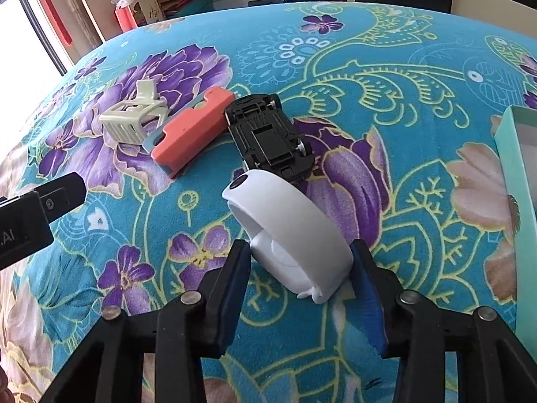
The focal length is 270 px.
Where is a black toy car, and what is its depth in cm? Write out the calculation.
Pixel: (269, 139)
Opposite edges: (242, 158), (293, 124)
Span in pixels = sqrt((293 - 242)**2 + (158 - 124)**2) = 61 px
Real span ~ 3.5 cm
Depth = focal length * real span / span in pixels = 270 * 3.5 / 61 = 15.5 cm
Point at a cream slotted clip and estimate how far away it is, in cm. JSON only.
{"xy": [133, 119], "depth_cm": 16.5}
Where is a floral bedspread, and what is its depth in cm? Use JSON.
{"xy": [408, 73], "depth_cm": 19.2}
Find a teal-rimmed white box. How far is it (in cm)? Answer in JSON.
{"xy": [514, 183], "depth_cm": 11.5}
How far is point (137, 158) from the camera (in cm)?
18.1
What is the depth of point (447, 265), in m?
0.113
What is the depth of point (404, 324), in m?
0.066
